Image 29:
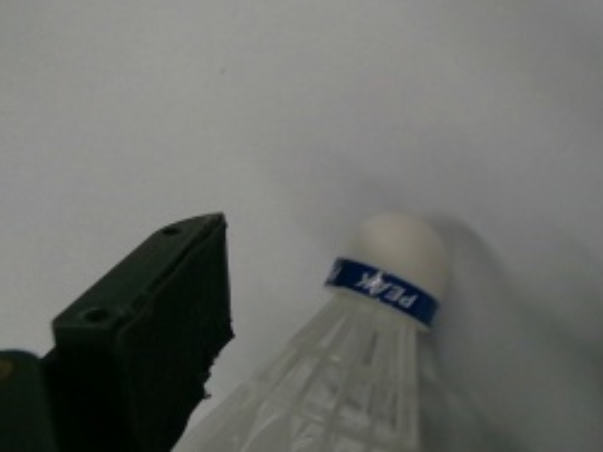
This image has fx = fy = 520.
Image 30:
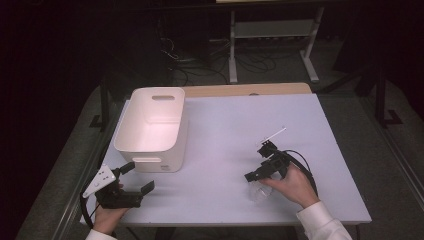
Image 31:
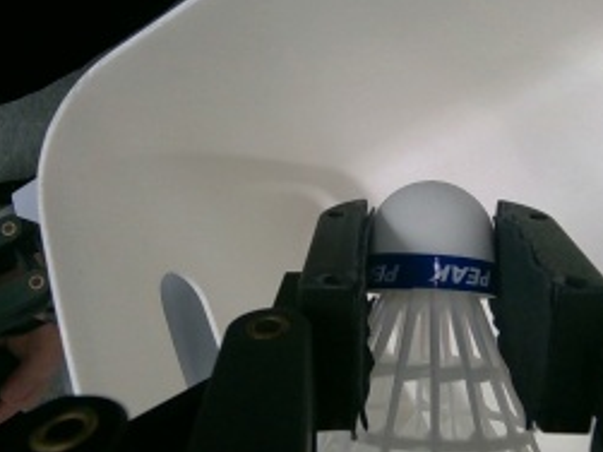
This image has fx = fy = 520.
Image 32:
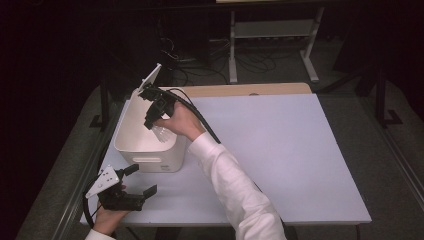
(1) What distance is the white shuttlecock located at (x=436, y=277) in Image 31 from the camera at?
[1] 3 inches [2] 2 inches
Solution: [1] 3 inches
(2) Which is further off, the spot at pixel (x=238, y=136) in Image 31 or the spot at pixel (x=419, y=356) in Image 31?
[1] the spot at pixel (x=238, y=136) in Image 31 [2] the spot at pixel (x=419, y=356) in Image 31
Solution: [1] the spot at pixel (x=238, y=136) in Image 31
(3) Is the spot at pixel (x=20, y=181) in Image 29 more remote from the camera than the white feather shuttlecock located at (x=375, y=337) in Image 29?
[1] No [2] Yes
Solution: [2] Yes
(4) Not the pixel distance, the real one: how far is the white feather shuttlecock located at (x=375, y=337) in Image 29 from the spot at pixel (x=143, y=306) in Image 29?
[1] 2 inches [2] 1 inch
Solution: [1] 2 inches
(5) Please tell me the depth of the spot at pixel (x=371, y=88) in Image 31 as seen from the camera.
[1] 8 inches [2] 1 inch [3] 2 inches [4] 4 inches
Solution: [1] 8 inches
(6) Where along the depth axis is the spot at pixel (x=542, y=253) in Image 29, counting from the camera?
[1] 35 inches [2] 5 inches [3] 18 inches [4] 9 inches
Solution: [2] 5 inches
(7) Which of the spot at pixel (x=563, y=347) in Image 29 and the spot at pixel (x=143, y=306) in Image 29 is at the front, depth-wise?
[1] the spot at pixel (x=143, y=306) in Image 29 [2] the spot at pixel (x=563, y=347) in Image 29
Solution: [1] the spot at pixel (x=143, y=306) in Image 29
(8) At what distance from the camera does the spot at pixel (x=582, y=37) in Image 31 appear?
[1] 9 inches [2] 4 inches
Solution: [1] 9 inches
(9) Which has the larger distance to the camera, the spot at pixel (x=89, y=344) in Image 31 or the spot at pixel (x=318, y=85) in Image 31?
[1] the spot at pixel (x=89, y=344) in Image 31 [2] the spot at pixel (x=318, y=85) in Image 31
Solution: [2] the spot at pixel (x=318, y=85) in Image 31
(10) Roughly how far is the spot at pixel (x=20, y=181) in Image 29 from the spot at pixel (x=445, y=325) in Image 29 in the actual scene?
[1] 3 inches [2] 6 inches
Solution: [2] 6 inches
